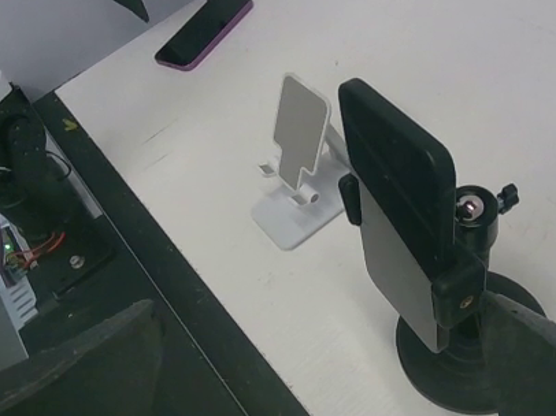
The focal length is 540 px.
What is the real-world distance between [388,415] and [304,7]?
1.772 feet

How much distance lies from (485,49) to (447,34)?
0.05 metres

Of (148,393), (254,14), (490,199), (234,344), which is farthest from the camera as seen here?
(254,14)

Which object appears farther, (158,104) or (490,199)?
(158,104)

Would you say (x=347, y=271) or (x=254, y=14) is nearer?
(x=347, y=271)

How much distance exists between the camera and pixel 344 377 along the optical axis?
0.40 meters

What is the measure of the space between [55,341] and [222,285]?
0.531ft

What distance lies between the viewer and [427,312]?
0.25 meters

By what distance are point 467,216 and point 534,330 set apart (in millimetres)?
153

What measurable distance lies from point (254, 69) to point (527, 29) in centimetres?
31.6

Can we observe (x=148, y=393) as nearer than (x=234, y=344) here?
Yes

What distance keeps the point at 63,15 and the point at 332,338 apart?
0.64 m

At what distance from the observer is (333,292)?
44.7cm

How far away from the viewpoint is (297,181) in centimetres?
46.3

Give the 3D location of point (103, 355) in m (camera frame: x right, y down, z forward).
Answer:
(-0.036, 0.031, 0.112)

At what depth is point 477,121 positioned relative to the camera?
0.51 m

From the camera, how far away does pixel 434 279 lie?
0.728 feet

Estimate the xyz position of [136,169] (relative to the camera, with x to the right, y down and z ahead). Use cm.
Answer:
(-15.8, -4.3, 62.0)

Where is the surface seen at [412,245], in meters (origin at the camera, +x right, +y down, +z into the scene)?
(0.059, 0.016, 0.229)

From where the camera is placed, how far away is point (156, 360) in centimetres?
14.6

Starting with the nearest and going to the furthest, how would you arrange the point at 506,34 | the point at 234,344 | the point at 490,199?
the point at 490,199
the point at 234,344
the point at 506,34

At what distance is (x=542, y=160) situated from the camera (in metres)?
0.46

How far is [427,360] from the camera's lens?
37.5cm
